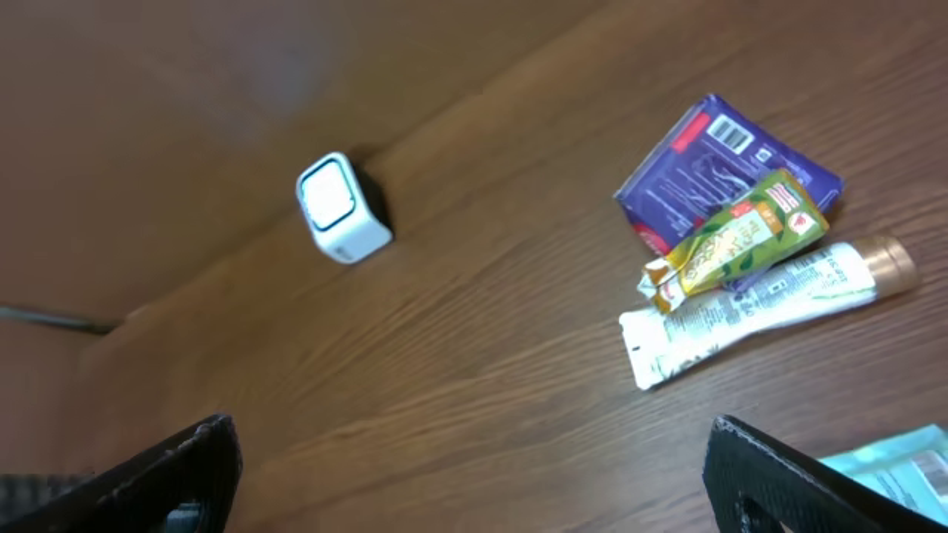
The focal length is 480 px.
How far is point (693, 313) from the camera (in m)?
0.40
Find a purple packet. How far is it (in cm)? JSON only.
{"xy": [716, 154], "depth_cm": 39.5}
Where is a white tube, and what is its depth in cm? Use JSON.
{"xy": [848, 274], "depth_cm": 34.4}
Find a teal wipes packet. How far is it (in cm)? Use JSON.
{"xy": [896, 465], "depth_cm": 30.8}
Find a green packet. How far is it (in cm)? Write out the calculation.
Location: (772, 222)
Edge pixels: (708, 221), (747, 273)
Span in the image = sqrt((747 - 708)^2 + (273 - 221)^2) = 65 px
Real span ≈ 4.8 cm
Depth = focal length * real span / span in the image = 480 * 4.8 / 65 = 35.4 cm
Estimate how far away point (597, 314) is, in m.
0.48
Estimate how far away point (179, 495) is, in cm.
7.7
